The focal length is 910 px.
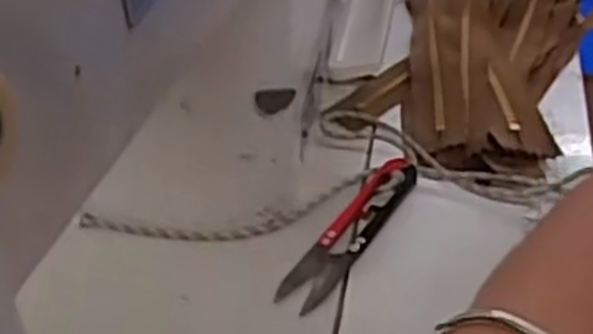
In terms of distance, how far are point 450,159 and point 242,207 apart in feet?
0.37

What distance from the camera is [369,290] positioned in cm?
38.9

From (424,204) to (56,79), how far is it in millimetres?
286

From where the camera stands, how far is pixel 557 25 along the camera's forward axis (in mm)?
570

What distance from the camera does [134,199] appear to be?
397 mm

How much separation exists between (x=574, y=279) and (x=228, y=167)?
0.15 metres

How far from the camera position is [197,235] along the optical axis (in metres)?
0.41

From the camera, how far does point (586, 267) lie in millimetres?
315

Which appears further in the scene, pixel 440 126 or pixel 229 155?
pixel 440 126

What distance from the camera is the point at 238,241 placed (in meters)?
0.41

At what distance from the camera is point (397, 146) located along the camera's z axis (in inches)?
17.73

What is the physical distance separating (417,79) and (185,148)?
17.9cm

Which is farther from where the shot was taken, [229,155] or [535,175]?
[535,175]

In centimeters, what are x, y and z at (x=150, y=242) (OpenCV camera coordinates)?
(-6.6, 3.4, 40.5)

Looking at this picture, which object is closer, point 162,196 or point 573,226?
point 573,226

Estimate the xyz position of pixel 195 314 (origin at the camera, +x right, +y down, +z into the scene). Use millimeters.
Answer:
(-42, 61, 373)

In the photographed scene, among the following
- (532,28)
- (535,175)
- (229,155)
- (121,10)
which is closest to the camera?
(121,10)

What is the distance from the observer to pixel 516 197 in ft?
1.42

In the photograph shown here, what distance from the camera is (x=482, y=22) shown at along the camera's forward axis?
57.3cm

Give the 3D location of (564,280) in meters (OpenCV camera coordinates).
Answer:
(0.090, 0.039, 0.311)

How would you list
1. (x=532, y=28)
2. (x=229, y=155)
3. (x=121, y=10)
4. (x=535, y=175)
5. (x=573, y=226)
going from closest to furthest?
1. (x=121, y=10)
2. (x=573, y=226)
3. (x=229, y=155)
4. (x=535, y=175)
5. (x=532, y=28)

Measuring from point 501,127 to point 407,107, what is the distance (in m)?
0.06

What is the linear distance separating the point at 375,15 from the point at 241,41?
135 mm
